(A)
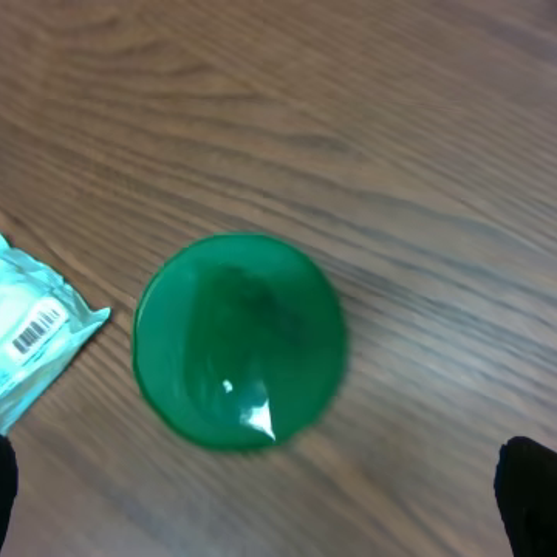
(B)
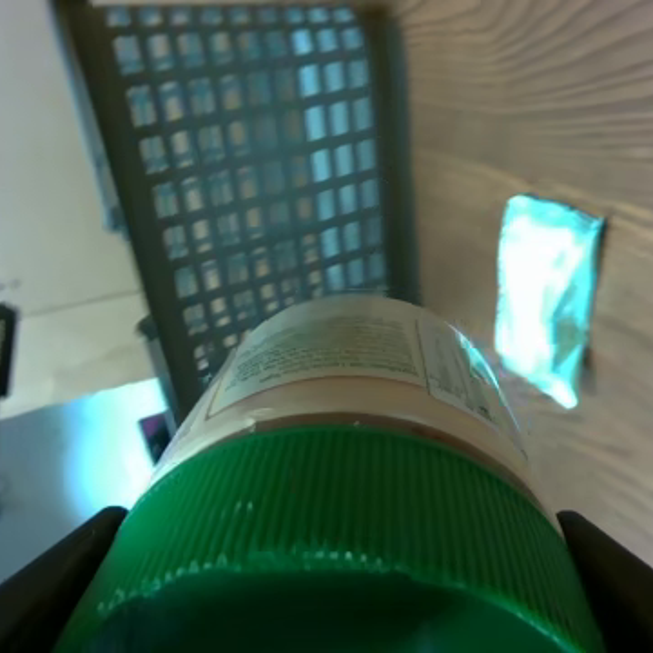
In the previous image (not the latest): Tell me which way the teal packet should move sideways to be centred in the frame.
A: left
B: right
B

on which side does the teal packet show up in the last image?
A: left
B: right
B

